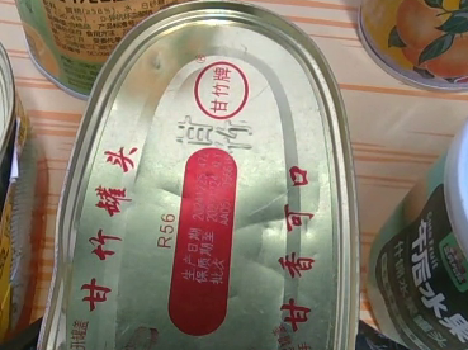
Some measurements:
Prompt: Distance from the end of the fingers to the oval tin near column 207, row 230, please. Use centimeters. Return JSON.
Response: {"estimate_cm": 5.1}

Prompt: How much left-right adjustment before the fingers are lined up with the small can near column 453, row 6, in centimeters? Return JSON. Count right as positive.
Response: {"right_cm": 8.2}

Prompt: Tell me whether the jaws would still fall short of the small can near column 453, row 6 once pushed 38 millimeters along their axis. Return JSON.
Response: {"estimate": true}

